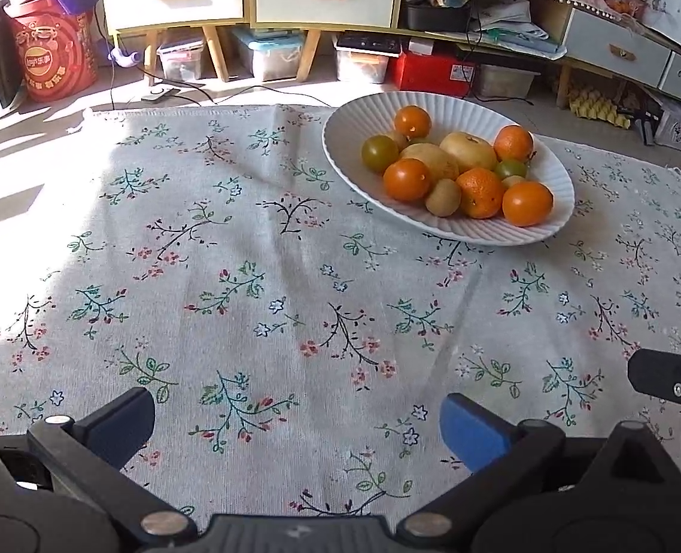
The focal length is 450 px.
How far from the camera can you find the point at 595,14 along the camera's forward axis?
3.330 feet

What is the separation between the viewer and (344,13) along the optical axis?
1027 mm

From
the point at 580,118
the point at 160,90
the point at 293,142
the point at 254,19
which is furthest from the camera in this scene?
the point at 580,118

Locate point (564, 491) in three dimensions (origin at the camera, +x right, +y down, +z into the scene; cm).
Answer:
(4.0, 3.6, 6.4)

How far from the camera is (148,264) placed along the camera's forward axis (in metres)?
0.274

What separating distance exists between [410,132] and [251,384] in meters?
0.251

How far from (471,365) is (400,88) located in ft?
3.705

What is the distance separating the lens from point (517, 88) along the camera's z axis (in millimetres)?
1269

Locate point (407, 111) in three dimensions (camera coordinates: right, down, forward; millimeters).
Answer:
(60, -143, 366)

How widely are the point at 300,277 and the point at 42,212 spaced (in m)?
0.219

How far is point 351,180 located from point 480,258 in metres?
0.107

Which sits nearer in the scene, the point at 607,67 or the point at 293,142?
the point at 293,142

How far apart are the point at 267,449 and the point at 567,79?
1.496m

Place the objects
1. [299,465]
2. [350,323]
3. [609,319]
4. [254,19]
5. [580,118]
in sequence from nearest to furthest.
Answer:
[299,465] → [350,323] → [609,319] → [254,19] → [580,118]

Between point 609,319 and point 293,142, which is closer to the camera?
point 609,319

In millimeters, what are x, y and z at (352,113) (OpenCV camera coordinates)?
(13, -142, 372)

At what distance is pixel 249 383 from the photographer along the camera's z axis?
22.7 centimetres

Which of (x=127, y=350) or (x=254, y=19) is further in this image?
(x=254, y=19)

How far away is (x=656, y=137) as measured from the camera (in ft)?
4.284

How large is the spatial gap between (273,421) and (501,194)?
0.220 m

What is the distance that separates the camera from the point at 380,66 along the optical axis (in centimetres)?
118.1

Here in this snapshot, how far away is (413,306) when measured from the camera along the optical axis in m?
0.283

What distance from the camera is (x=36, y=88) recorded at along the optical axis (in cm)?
103.7
